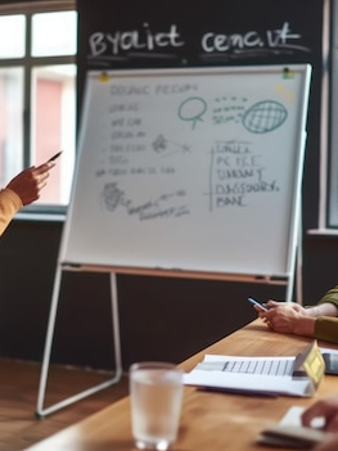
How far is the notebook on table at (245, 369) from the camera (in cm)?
147.3
